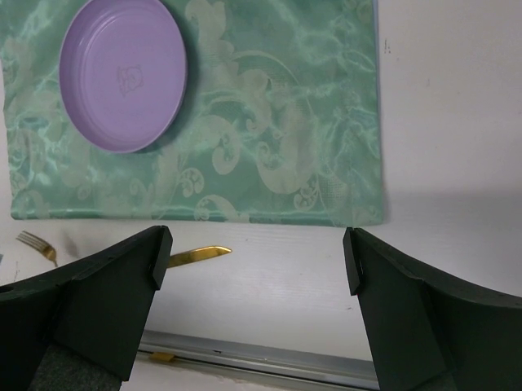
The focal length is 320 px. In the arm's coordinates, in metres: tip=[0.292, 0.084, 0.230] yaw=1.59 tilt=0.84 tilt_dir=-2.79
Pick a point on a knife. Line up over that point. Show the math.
Knife: pixel (205, 252)
Going straight down, the gripper lands at: (330, 195)
Error right in the image ≈ -0.158 m
Error up in the image ≈ -0.079 m
Image right, in the arm's axes = (cos(yaw), sin(yaw)) = (cos(1.59), sin(1.59)) = (-0.019, 1.000)
Image up, in the arm's axes = (-sin(yaw), cos(yaw)) = (-1.000, -0.019)
Move = error right × image right + error up × image up = -0.158 × (-0.019, 1.000) + (-0.079) × (-1.000, -0.019) = (0.082, -0.156) m
Target = tip + move = (0.292, 0.084) + (0.082, -0.156) = (0.374, -0.072) m
Length of the move = √(0.082² + (-0.156)²) = 0.176 m
Lined up before moving (within 0.02 m)? 0.176 ≥ 0.02, so no
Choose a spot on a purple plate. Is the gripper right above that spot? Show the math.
Purple plate: pixel (122, 56)
Going straight down, the gripper lands at: (330, 195)
Error right in the image ≈ -0.270 m
Error up in the image ≈ 0.173 m
Image right, in the arm's axes = (cos(yaw), sin(yaw)) = (cos(1.59), sin(1.59)) = (-0.019, 1.000)
Image up, in the arm's axes = (-sin(yaw), cos(yaw)) = (-1.000, -0.019)
Move = error right × image right + error up × image up = -0.270 × (-0.019, 1.000) + 0.173 × (-1.000, -0.019) = (-0.168, -0.273) m
Target = tip + move = (0.292, 0.084) + (-0.168, -0.273) = (0.124, -0.189) m
Length of the move = √((-0.168)² + (-0.273)²) = 0.321 m
Lined up (within 0.02 m)? 0.321 ≥ 0.02, so no
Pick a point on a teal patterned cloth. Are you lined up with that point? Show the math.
Teal patterned cloth: pixel (271, 142)
Going straight down, the gripper lands at: (330, 195)
Error right in the image ≈ -0.069 m
Error up in the image ≈ 0.058 m
Image right, in the arm's axes = (cos(yaw), sin(yaw)) = (cos(1.59), sin(1.59)) = (-0.019, 1.000)
Image up, in the arm's axes = (-sin(yaw), cos(yaw)) = (-1.000, -0.019)
Move = error right × image right + error up × image up = -0.069 × (-0.019, 1.000) + 0.058 × (-1.000, -0.019) = (-0.057, -0.070) m
Target = tip + move = (0.292, 0.084) + (-0.057, -0.070) = (0.235, 0.014) m
Length of the move = √((-0.057)² + (-0.070)²) = 0.090 m
Lined up (within 0.02 m)? 0.090 ≥ 0.02, so no
